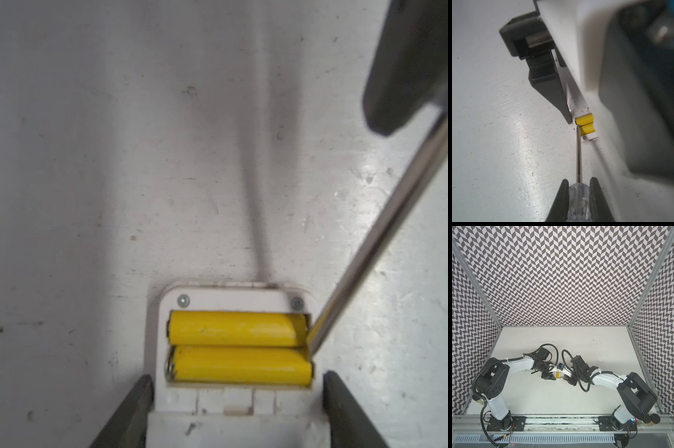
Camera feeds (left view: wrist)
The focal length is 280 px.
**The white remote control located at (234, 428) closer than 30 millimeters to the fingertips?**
Yes

